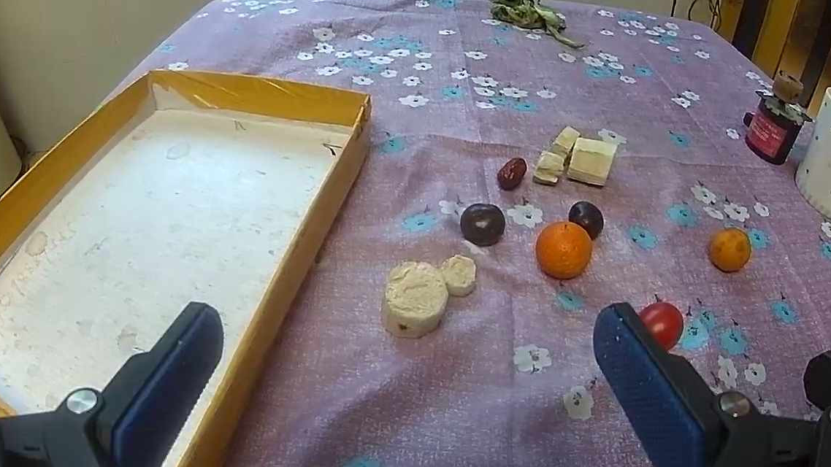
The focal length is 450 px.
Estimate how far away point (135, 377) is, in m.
0.071
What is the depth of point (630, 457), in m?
0.167
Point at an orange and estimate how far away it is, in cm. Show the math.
Pixel: (565, 244)
Endpoints: (564, 221), (564, 279)
Apparent span = 279 - 221 = 58 px
Actual span ≈ 3.4 cm
Depth = focal length * actual span / apparent span = 450 * 3.4 / 58 = 26.4 cm
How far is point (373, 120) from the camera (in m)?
0.380
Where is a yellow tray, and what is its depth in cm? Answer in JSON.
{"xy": [200, 184], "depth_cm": 31.3}
